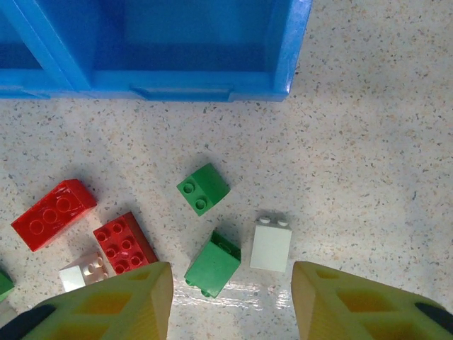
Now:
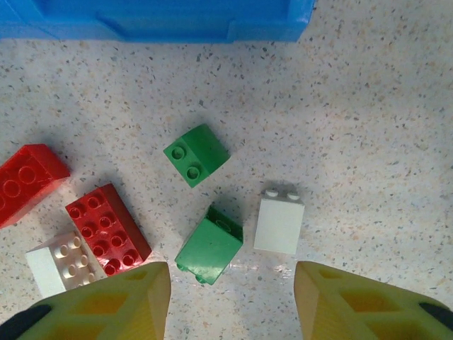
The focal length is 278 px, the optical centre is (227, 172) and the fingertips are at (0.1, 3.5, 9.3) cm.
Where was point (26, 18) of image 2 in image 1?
[78, 89]
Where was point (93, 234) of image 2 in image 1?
[115, 254]
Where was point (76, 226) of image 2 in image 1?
[100, 248]
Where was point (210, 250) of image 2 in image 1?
[214, 268]
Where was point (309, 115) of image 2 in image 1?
[295, 156]
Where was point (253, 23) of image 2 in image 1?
[248, 92]
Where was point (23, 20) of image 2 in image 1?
[75, 90]
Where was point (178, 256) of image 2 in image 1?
[186, 273]
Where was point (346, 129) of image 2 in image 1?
[325, 167]
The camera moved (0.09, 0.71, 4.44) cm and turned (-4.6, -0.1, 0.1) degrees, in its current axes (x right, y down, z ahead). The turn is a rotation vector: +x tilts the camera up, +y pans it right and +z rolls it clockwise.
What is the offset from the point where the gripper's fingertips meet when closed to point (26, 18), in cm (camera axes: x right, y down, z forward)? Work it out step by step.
Same point in image 1: (78, 89)
Lens distortion: small
Corrected for the turn = (78, 89) rotated by (4.6, 0.1, -0.1) degrees = (74, 64)
Disparity in x = 74 − 26 = 48 px
Pixels from centre = 74 − 227 = -153 px
Depth = (focal length × move right − pixels from centre × move ahead) ÷ disparity = (278 × 0.09 − (-153) × 4.44) ÷ 48 = (25.02 − (-679.32)) ÷ 48 = 704.34 ÷ 48 = 14.7 cm
Right of the camera ≈ -10.8 cm
Down from the camera ≈ -8.3 cm
Offset = (right, down, depth) − fingertips = (-10.8, -8.3, 14.7) − (0.1, 3.5, 9.3) = (-10.9, -11.8, 5.4) cm
Would closing now pinch that exact spot? no
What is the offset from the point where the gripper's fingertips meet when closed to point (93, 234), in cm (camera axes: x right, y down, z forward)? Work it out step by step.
Same point in image 1: (115, 254)
Lens distortion: small
Corrected for the turn = (115, 254) rotated by (4.6, 0.1, -0.1) degrees = (118, 230)
Disparity in x = 118 − 93 = 25 px
Pixels from centre = 118 − 227 = -109 px
Depth = (focal length × move right − pixels from centre × move ahead) ÷ disparity = (278 × 0.09 − (-109) × 4.44) ÷ 25 = (25.02 − (-483.96)) ÷ 25 = 508.98 ÷ 25 = 20.4 cm
Right of the camera ≈ -10.0 cm
Down from the camera ≈ 4.5 cm
Offset = (right, down, depth) − fingertips = (-10.0, 4.5, 20.4) − (0.1, 3.5, 9.3) = (-10.1, 1.0, 11.1) cm
Would closing now pinch that exact spot? no
